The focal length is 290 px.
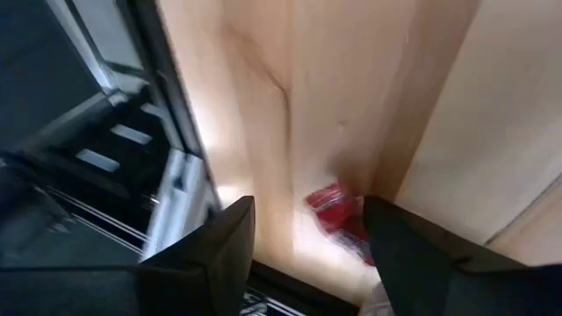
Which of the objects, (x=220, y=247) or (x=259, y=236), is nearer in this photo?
(x=220, y=247)

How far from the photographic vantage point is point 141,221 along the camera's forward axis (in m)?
0.244

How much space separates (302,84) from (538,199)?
0.075 meters

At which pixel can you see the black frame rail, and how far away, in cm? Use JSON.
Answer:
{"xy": [174, 98], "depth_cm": 12.5}

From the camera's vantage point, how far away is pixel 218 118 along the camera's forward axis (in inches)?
4.76

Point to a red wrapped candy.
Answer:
(338, 206)

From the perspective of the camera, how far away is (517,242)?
92 millimetres

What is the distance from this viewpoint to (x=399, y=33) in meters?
0.067

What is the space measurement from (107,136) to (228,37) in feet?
0.888

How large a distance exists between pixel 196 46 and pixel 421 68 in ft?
0.236

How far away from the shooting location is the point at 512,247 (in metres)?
0.094

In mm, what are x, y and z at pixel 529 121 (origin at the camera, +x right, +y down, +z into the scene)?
(58, -9, 68)

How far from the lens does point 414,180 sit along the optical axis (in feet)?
0.311

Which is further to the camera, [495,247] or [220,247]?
[495,247]

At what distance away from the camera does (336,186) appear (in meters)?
0.118

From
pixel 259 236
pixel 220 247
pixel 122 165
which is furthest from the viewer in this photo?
pixel 122 165

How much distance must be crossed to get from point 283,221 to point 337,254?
33mm

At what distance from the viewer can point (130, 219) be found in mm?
248

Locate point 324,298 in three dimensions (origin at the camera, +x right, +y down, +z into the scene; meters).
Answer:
(0.026, 0.094, 0.191)
